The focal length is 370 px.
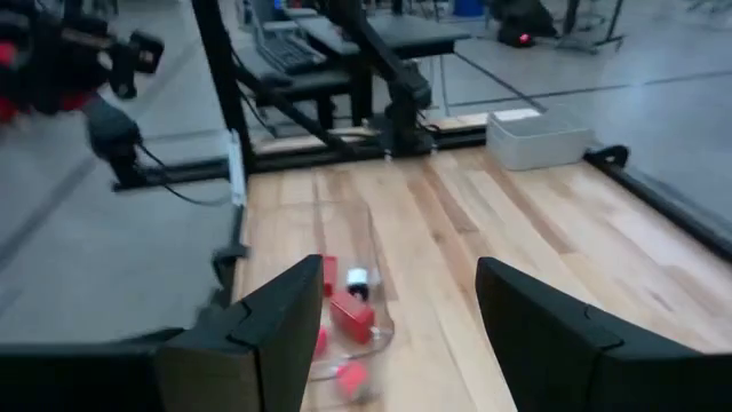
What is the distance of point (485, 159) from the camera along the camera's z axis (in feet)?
2.71

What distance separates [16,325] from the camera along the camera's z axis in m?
1.60

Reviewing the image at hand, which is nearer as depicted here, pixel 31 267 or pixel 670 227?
pixel 670 227

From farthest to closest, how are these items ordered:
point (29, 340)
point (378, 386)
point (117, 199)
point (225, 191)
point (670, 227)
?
1. point (117, 199)
2. point (29, 340)
3. point (225, 191)
4. point (670, 227)
5. point (378, 386)

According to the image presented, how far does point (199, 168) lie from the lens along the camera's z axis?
32.26 inches

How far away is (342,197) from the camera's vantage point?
732 mm

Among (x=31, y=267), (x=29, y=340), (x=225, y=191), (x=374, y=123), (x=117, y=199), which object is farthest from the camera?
(x=117, y=199)

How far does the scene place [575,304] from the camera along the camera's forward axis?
7.4 cm

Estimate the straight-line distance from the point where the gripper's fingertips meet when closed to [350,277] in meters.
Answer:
0.41

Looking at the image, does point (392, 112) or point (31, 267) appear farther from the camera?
point (31, 267)

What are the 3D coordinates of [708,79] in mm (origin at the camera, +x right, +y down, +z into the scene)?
(3402, -1288, 3658)

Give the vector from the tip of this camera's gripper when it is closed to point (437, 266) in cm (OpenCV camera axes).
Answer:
(9.9, 6.9, 45.9)

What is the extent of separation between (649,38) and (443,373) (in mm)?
6411

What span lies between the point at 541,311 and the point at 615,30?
6.68 metres

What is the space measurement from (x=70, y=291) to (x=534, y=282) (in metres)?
2.23

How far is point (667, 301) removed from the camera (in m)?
0.49

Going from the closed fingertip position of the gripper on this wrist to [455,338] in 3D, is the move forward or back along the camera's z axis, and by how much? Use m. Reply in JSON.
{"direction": "forward", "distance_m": 0.357}

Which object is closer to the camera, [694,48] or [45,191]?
[45,191]

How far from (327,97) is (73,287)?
1583mm

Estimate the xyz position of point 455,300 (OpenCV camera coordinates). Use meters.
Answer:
(0.124, 0.126, 0.514)

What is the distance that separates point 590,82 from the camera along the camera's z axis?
3773 millimetres

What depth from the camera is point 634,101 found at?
3.35 meters

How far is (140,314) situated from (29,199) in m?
1.57

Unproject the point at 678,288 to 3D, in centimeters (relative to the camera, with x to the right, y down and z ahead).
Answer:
(43.4, 11.1, 51.0)

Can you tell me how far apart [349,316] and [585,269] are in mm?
362

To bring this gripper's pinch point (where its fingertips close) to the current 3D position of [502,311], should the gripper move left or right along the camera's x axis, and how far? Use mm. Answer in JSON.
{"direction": "right", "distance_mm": 22}

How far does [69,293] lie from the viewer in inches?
68.19
